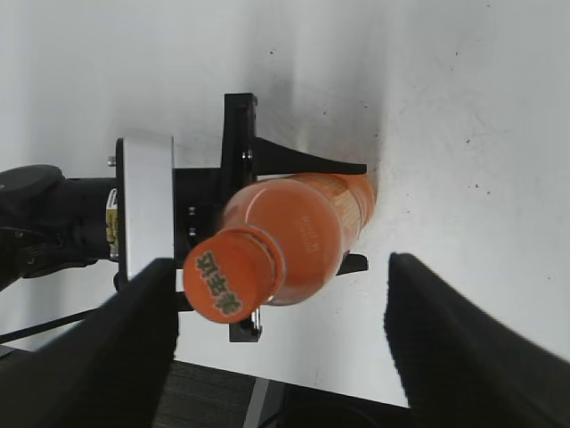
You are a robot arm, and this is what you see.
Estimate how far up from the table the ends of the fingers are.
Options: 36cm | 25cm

25cm

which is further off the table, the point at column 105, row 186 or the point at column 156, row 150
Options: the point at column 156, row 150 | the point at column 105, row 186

the point at column 156, row 150

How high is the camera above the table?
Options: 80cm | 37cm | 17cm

37cm

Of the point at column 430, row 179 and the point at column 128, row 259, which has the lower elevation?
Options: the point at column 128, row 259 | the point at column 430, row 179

the point at column 430, row 179

